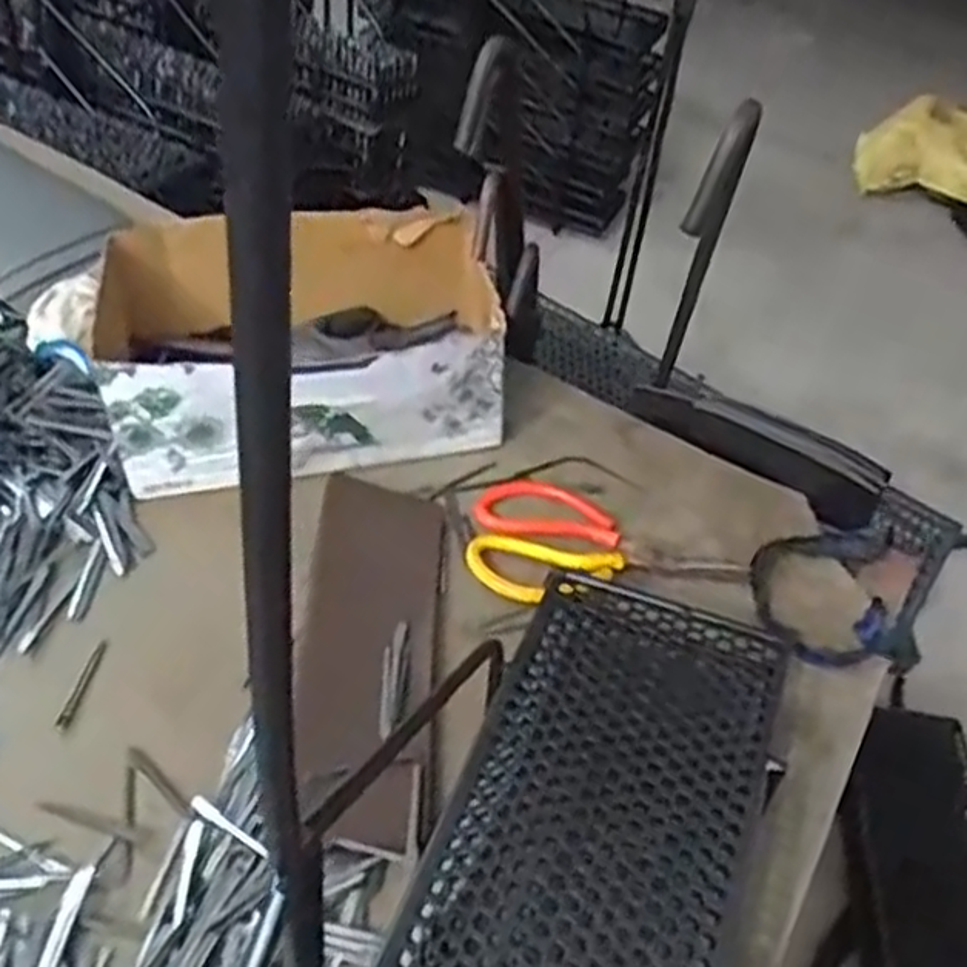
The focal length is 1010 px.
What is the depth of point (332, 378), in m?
0.728
